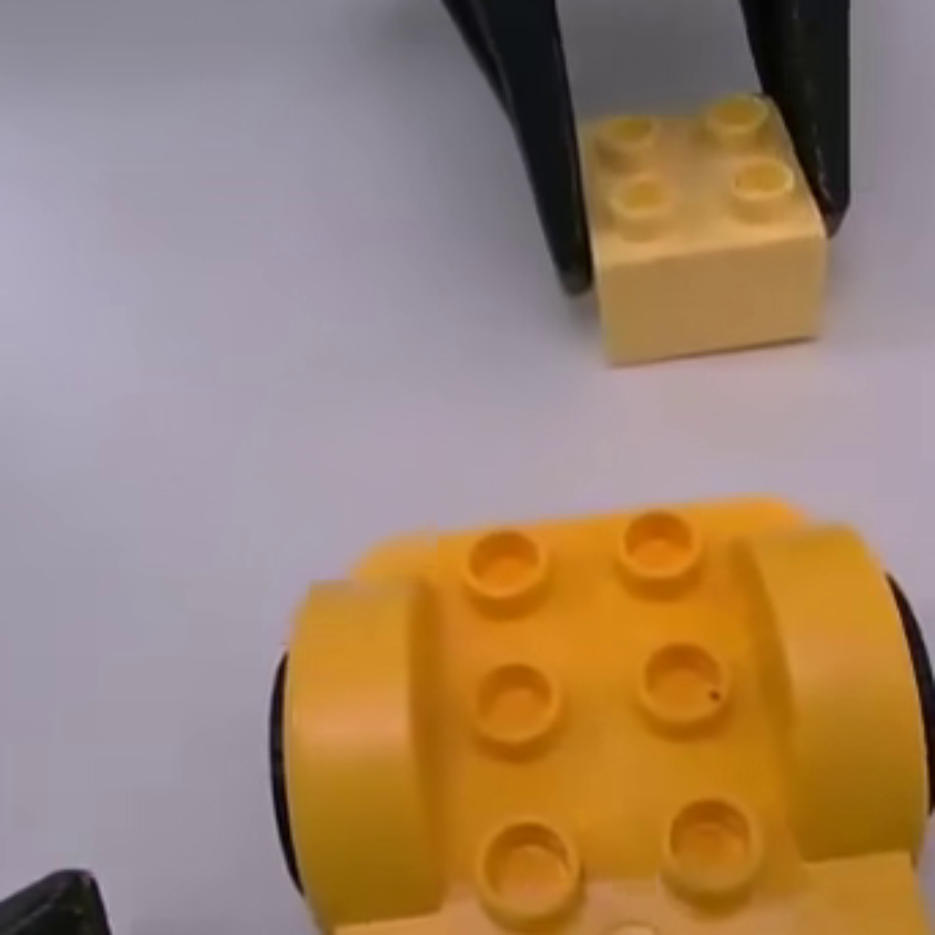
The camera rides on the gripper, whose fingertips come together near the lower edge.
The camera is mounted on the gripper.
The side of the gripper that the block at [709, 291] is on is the right.
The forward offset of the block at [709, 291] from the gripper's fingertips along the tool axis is 0.079 m.
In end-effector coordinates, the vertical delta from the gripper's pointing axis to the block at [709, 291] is 0.039 m up.
